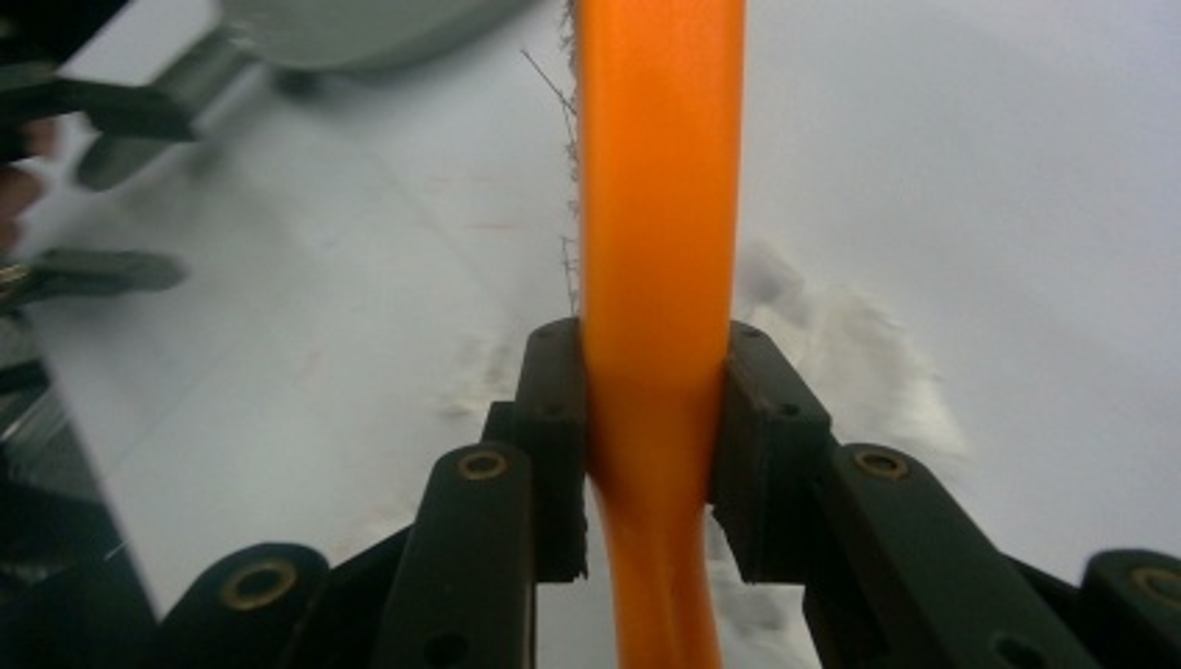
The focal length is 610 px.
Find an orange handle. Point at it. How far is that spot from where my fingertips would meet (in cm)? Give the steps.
Where the fingertips would meet: pixel (636, 380), depth ≈ 11.2 cm
Orange handle: pixel (661, 266), depth ≈ 8.4 cm
Forward = object depth - fingertip depth = 8.4 - 11.2 = -2.8 cm
Right of the fingertips ≈ 0.1 cm
Down from the fingertips ≈ -1.8 cm
Total distance = √(forward² + right² + down²) = √((-2.8)² + 0.1² + (-1.8)²) = 3.3 cm
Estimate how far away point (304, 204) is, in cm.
28.7
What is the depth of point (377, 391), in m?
0.25
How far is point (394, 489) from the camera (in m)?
0.24
